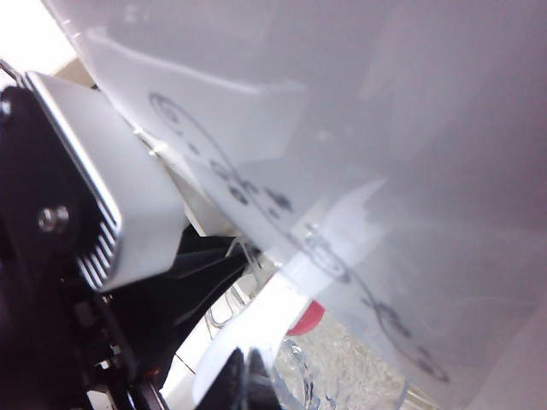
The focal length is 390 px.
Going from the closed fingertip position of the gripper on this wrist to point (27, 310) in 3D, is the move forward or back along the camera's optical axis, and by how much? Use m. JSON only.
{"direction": "forward", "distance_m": 0.025}

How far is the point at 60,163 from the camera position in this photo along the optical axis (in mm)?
98

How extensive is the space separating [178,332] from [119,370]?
0.96 inches

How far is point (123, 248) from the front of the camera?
92 mm

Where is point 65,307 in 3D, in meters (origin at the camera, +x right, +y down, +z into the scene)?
(-0.074, 0.036, 0.137)

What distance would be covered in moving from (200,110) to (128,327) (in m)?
0.108

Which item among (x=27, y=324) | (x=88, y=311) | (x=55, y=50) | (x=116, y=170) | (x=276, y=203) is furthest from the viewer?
(x=55, y=50)

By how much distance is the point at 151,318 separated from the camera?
0.152 metres

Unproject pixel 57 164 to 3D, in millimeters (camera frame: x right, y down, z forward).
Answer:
(-56, -10, 98)

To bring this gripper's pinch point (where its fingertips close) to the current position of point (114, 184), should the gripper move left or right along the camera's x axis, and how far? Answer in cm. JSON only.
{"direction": "left", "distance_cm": 3.1}

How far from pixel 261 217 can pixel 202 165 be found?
0.020 meters

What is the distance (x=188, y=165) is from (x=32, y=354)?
0.083 meters

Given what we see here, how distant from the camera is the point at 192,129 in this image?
0.081 metres

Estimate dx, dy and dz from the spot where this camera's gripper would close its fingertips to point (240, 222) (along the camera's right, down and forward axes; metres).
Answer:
(-0.002, -0.032, 0.014)

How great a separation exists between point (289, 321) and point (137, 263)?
5.0 centimetres

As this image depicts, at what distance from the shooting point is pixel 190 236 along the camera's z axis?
200 millimetres

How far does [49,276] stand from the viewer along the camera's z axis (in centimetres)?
10.7

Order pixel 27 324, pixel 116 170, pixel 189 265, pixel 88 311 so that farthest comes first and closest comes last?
pixel 189 265 → pixel 88 311 → pixel 27 324 → pixel 116 170

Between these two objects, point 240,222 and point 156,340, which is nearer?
point 240,222

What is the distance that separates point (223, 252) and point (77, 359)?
0.082 m

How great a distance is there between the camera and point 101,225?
9.2 cm

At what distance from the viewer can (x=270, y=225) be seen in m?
0.092

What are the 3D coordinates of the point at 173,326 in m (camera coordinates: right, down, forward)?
(-0.041, 0.049, 0.155)

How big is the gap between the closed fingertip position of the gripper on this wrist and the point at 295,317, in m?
0.031

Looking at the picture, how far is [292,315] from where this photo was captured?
4.77 inches

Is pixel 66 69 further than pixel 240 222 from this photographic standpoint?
Yes

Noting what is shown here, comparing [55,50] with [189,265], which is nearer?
[189,265]
